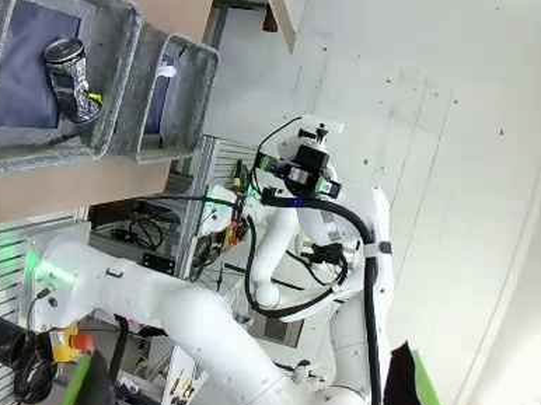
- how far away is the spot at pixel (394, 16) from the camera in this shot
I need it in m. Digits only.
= 3.45
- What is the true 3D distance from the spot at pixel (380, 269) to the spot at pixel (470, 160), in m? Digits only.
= 2.82
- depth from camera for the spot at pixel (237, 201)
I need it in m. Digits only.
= 2.12
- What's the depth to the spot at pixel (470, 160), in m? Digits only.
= 3.46
